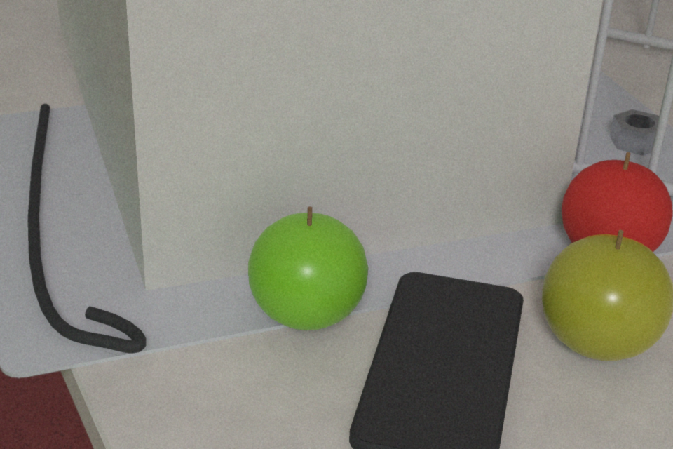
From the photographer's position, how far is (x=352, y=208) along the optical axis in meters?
0.64

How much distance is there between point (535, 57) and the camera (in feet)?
2.04

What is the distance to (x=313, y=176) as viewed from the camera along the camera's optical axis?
614 mm

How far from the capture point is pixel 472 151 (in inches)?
25.22

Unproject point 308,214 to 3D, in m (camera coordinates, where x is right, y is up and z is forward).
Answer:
(-0.014, 0.005, 0.570)

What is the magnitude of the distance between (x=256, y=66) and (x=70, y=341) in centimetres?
17.1

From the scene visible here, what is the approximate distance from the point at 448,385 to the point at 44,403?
4.365 feet

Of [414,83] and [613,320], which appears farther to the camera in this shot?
[414,83]

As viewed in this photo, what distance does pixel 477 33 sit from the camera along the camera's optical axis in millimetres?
600

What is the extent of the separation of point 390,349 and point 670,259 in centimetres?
20.2

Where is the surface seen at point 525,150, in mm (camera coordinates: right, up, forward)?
(110, 43, 653)

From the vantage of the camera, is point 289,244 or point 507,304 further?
point 507,304

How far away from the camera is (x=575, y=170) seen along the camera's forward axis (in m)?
0.74

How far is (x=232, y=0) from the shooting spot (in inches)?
21.43

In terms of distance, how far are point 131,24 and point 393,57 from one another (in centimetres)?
14.0

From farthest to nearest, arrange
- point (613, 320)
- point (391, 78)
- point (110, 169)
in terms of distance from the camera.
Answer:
point (110, 169) → point (391, 78) → point (613, 320)

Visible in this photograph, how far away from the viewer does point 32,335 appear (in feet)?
1.91

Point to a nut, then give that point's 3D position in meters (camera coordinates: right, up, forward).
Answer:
(634, 131), at (0.203, 0.064, 0.765)
